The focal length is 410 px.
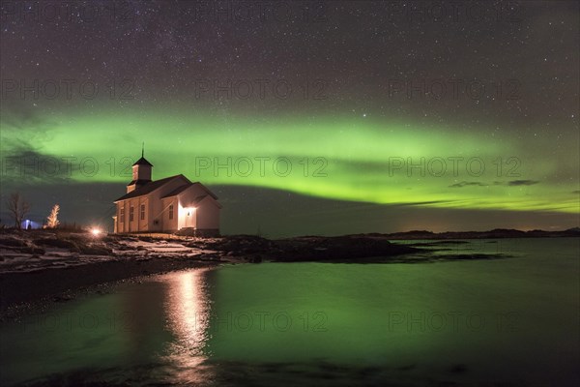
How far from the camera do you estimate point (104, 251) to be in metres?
27.9

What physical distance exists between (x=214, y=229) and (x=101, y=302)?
39.9 meters

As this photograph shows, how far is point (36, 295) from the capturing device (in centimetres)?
1416

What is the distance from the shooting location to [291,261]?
4109cm

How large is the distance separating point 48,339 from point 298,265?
2835 cm

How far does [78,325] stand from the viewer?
458 inches

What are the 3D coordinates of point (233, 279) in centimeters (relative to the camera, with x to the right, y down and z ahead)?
(-332, 503, 2433)

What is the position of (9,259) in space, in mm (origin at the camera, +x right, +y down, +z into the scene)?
(-13295, 3135, 19594)

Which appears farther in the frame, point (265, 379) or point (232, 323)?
point (232, 323)

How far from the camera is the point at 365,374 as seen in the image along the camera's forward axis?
9.01 meters

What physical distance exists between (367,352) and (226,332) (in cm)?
405

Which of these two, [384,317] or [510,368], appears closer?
[510,368]

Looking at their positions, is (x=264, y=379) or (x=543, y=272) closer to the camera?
(x=264, y=379)

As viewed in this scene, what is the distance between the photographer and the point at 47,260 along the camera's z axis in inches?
822

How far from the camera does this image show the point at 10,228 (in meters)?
39.7

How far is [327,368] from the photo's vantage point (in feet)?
30.6

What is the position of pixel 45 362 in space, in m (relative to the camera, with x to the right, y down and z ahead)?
(-5.06, 3.50, 8.59)

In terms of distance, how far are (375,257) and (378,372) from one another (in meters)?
47.4

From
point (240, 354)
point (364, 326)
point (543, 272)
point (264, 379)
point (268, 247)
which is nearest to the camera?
point (264, 379)

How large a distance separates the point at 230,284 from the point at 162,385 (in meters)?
14.8

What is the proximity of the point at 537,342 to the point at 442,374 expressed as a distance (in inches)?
243

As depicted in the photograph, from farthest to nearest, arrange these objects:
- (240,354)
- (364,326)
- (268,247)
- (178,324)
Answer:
(268,247) → (364,326) → (178,324) → (240,354)

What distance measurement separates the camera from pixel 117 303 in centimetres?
1467
